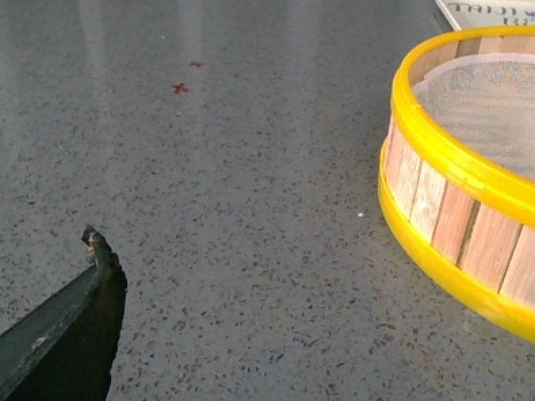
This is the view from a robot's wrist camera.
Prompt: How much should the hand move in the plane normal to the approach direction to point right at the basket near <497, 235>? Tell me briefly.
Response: Shift 0.070 metres right and 0.067 metres down.

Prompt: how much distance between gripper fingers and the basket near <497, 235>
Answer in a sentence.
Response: The Euclidean distance from the gripper fingertips to the basket near <497, 235> is 0.135 metres.

